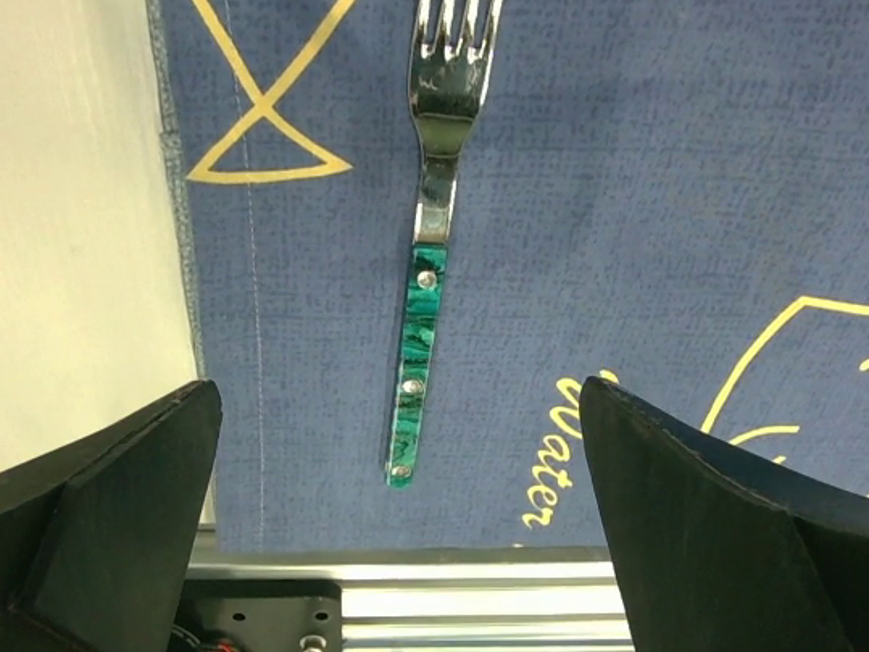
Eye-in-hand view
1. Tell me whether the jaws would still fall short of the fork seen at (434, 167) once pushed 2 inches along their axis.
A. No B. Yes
B
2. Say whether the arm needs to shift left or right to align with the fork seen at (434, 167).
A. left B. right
B
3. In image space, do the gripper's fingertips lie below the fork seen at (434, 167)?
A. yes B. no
A
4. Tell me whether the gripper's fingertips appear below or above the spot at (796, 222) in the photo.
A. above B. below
B
